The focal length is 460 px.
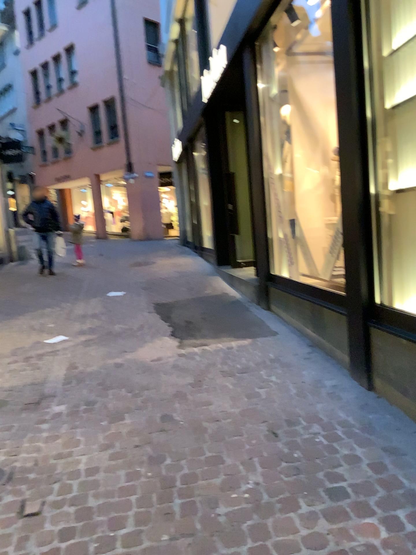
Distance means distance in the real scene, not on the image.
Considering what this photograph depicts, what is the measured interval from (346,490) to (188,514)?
678 mm

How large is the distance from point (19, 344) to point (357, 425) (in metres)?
3.59

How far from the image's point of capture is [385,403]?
2.75 meters

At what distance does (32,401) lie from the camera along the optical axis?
325 cm

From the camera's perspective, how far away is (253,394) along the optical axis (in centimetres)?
301

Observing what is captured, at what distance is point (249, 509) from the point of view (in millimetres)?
1895

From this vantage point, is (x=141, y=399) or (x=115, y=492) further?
(x=141, y=399)

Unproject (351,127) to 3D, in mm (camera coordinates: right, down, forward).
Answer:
(871, -868, 2770)

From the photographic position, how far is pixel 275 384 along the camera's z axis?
124 inches

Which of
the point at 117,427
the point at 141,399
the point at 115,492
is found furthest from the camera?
the point at 141,399

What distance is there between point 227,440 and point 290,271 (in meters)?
2.43

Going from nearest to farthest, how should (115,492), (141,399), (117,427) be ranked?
(115,492) < (117,427) < (141,399)

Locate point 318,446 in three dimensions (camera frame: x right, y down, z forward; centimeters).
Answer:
(56, 88, 231)

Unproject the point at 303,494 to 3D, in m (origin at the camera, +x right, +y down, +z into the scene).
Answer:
(0.41, 0.95, 1.95)

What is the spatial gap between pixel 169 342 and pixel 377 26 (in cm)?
298

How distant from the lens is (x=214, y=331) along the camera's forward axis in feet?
14.6

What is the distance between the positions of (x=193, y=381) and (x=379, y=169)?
1915 millimetres

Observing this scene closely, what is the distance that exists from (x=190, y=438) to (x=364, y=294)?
4.37 ft

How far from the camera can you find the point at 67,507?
6.62 feet

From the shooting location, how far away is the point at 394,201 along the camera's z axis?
276cm

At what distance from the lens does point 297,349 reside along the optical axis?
12.7 feet

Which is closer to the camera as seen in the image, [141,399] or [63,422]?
[63,422]
